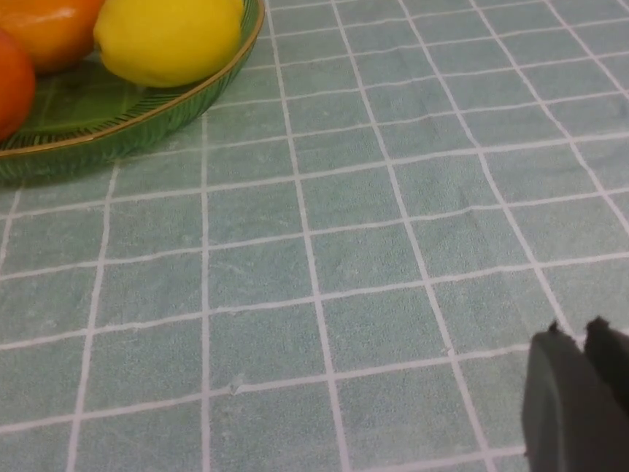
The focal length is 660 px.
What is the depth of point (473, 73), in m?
0.396
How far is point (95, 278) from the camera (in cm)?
30.2
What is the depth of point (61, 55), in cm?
40.3
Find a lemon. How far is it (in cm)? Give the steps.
Location: (168, 22)
Edges: (98, 49), (242, 3)
Apparent size = √((242 − 98)² + (49 − 3)²) = 151 px
Real size ≈ 8.9 cm
Distance from the camera = focal length × real size / apparent size = 660 × 8.9 / 151 = 38.9 cm
